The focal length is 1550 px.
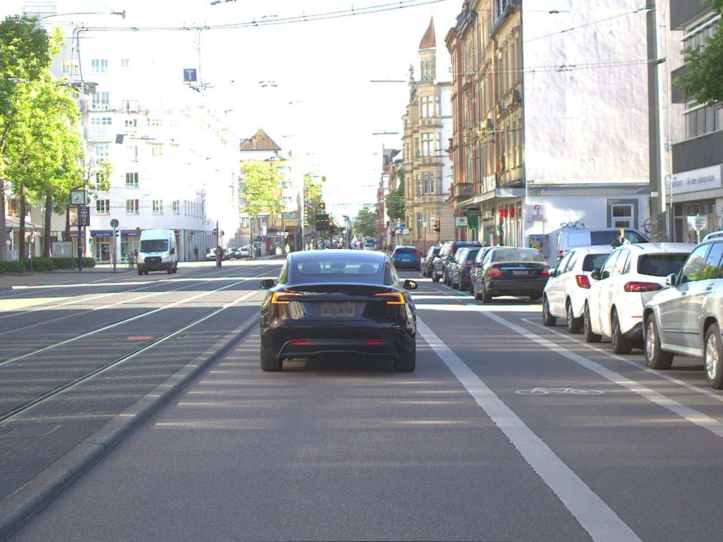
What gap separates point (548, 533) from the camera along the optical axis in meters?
8.39

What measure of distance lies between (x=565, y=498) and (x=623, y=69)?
63.2 meters

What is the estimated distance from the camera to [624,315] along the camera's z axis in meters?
22.1

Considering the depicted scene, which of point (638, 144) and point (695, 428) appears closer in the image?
point (695, 428)

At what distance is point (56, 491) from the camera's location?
31.4ft

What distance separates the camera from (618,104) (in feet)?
232

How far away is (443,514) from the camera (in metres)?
8.96

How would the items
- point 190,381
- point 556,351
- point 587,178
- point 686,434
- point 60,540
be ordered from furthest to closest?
1. point 587,178
2. point 556,351
3. point 190,381
4. point 686,434
5. point 60,540

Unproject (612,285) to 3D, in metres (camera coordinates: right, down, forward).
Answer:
(3.76, 0.21, 23.14)

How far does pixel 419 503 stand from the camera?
9.40 meters

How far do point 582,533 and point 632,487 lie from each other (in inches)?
62.5

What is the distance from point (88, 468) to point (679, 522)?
399 centimetres

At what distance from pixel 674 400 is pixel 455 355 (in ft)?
18.6

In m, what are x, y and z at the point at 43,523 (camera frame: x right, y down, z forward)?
(-1.75, 1.38, 8.54)

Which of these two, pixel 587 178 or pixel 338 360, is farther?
pixel 587 178

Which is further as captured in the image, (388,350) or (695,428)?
(388,350)

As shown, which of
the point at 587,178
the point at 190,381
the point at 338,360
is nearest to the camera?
the point at 190,381

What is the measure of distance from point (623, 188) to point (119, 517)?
209 feet

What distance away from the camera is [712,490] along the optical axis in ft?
32.0

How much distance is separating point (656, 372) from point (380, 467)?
25.6 feet

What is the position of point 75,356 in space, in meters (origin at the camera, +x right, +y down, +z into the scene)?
(-3.74, 1.11, 20.24)

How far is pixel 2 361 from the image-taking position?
19.8 metres

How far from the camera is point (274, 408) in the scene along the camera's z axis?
47.9 ft
